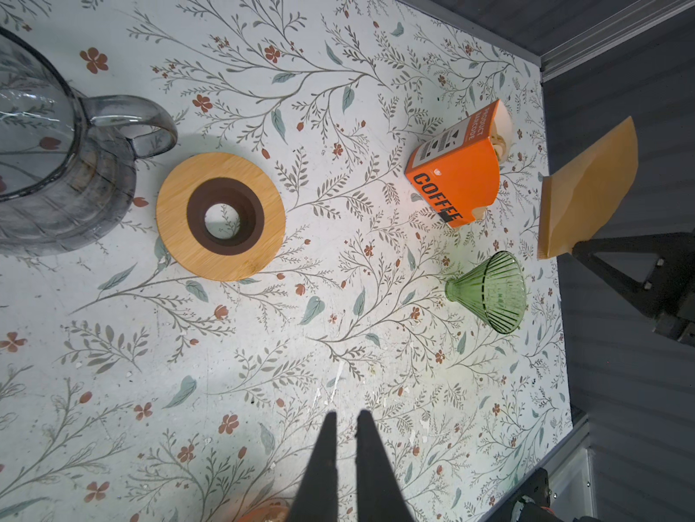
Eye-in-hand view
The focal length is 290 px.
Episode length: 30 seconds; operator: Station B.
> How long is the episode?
30 seconds
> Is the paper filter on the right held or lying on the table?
Held by a gripper
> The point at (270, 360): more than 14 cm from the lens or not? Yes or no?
yes
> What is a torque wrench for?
It tightens a bolt or nut to a specific torque.
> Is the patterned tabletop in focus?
Yes, mostly sharp
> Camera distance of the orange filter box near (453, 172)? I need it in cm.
34.2 cm
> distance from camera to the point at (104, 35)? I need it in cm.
22.4 cm
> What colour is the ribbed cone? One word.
Green
